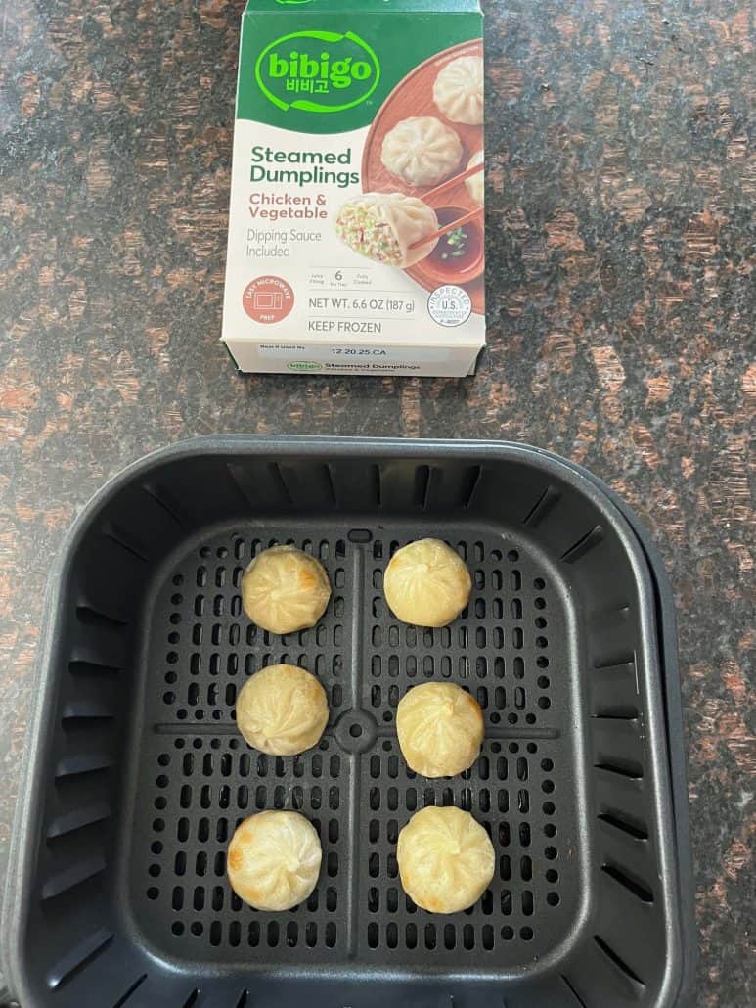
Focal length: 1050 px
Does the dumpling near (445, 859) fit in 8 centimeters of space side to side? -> yes
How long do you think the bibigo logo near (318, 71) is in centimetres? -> 5.7 centimeters
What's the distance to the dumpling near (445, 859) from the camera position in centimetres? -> 44.1 centimeters
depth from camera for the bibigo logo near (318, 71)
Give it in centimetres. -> 47.4 centimeters
